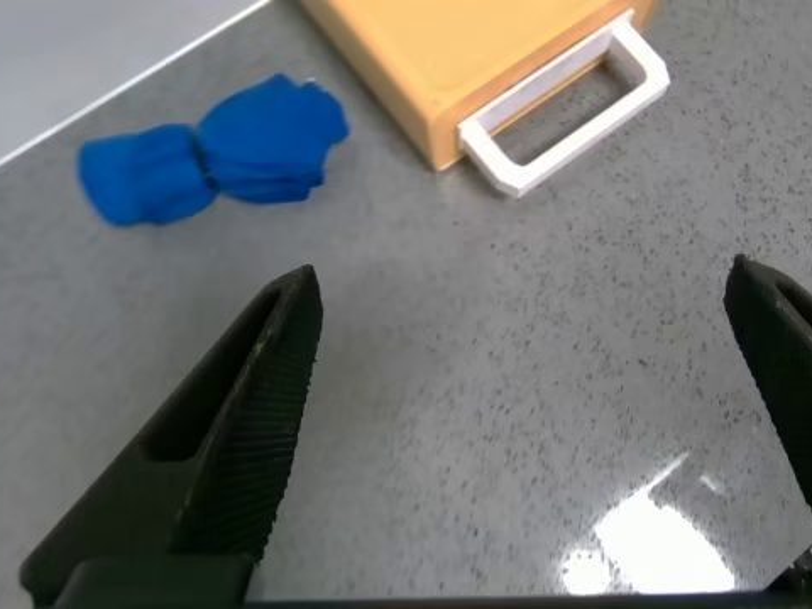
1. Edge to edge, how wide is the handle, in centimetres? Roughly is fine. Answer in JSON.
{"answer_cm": 6}
